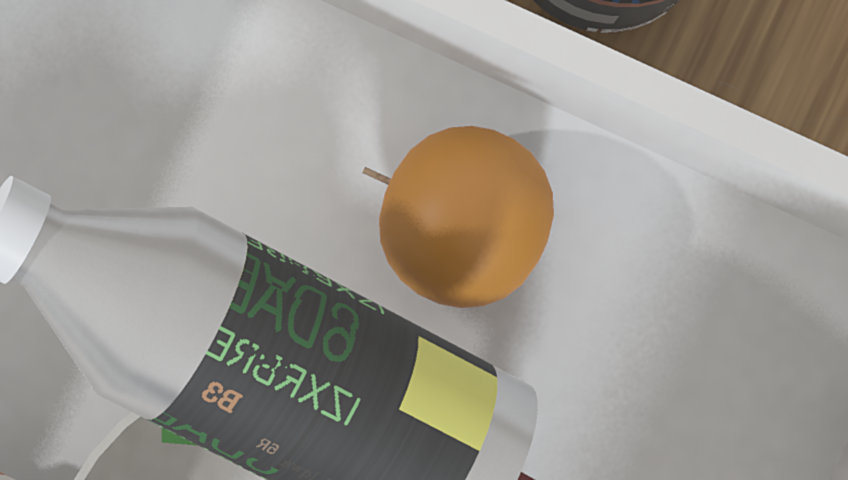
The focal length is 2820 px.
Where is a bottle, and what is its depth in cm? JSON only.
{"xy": [258, 349], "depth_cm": 84.2}
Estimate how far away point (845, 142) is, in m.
1.019
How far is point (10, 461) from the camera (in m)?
1.016
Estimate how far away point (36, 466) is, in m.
1.016
